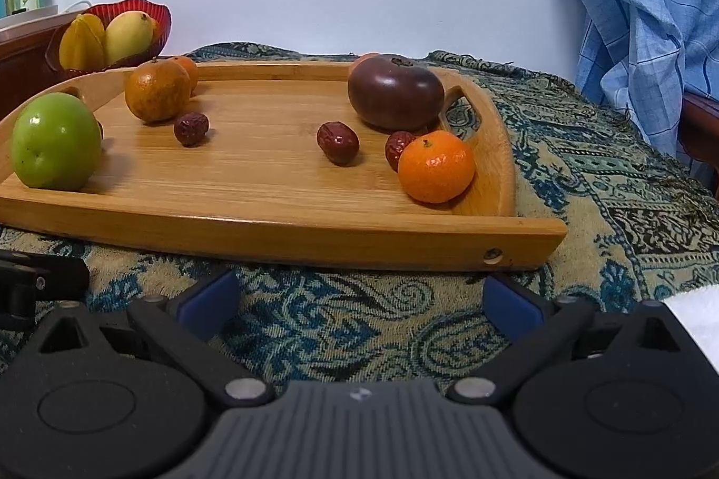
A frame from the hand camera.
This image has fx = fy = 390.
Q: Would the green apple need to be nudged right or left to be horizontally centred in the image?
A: right
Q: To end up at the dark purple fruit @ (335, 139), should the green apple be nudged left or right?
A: right
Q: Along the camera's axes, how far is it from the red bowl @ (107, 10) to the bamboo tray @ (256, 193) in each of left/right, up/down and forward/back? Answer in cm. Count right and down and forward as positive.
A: 40.4, 31.2, -35.1
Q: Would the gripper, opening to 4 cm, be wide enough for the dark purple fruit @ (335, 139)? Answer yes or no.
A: yes
